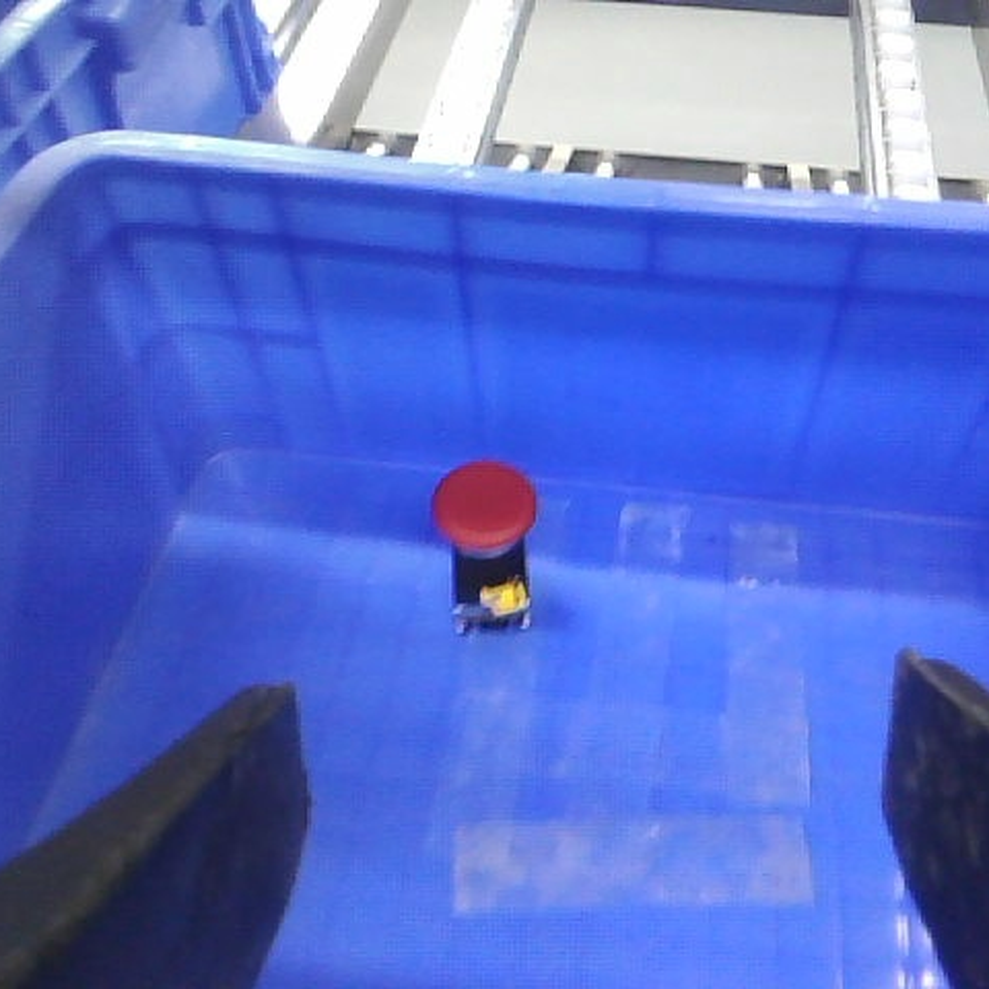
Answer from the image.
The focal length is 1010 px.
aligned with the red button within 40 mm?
No
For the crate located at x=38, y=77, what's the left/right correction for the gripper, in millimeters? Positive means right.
-226
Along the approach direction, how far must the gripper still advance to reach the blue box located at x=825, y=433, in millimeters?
298
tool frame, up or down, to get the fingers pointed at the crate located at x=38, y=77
up
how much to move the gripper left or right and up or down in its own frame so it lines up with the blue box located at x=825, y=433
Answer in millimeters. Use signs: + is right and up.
97, -61
